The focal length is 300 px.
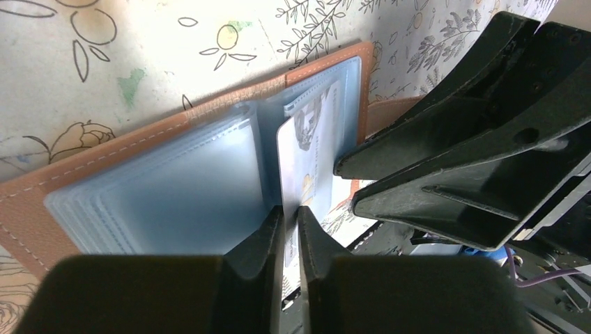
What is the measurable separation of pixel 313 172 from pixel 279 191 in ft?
0.076

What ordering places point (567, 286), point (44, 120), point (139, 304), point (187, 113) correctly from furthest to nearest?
point (567, 286) > point (187, 113) > point (44, 120) > point (139, 304)

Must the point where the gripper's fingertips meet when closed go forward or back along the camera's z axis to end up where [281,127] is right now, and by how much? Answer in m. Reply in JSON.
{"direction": "back", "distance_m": 0.036}

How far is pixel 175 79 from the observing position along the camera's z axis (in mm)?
96

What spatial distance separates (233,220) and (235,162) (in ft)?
0.090

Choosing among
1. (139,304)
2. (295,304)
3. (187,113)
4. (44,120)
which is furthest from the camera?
(295,304)

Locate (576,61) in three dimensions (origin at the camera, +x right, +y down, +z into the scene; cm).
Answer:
(12.3, -4.8, 13.1)

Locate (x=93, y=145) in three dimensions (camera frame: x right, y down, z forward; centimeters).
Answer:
(-6.0, -0.7, 8.8)

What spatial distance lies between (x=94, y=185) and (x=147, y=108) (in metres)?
0.028

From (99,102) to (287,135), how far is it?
0.207ft

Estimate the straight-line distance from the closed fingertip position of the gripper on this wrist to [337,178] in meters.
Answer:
0.044

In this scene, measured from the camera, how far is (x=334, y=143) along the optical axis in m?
0.160

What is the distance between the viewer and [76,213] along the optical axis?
0.275 feet

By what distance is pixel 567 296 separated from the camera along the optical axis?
1.091 meters

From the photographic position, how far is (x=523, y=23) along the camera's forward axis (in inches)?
5.66

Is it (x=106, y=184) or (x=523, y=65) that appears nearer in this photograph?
(x=106, y=184)

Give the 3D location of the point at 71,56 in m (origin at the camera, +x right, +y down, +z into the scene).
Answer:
(-0.058, -0.029, 0.076)

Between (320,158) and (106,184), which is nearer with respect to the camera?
(106,184)

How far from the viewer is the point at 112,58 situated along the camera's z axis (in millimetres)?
82

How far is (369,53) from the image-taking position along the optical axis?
0.155 metres

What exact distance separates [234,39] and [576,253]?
36.5cm

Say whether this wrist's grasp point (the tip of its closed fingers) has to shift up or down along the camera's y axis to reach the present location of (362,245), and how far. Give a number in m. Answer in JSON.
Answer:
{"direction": "down", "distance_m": 0.051}

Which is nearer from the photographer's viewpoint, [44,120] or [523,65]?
[44,120]

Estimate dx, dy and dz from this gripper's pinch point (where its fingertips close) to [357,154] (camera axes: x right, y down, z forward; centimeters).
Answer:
(3.6, -2.8, 1.9)

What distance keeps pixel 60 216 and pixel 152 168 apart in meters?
0.027

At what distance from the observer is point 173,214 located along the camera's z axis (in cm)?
10.4

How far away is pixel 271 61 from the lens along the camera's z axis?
0.391 ft
